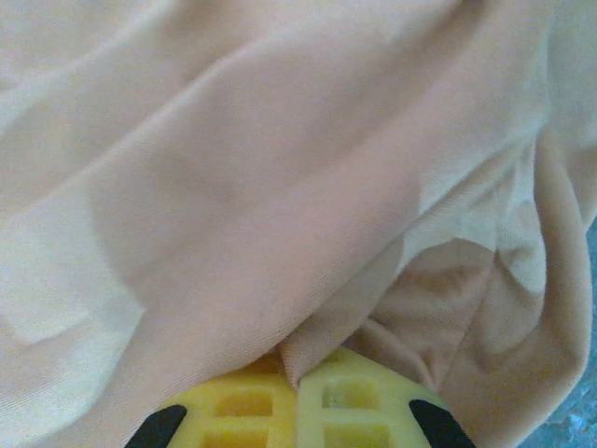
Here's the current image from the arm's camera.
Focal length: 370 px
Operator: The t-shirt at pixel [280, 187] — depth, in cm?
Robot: 8.6 cm
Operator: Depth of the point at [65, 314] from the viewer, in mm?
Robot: 95 mm
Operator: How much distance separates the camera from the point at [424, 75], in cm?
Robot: 8.4 cm
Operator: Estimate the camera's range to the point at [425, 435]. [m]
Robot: 0.055 m
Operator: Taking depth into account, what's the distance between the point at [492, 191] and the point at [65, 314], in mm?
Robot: 114 mm
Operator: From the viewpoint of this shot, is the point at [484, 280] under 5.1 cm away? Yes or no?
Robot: No
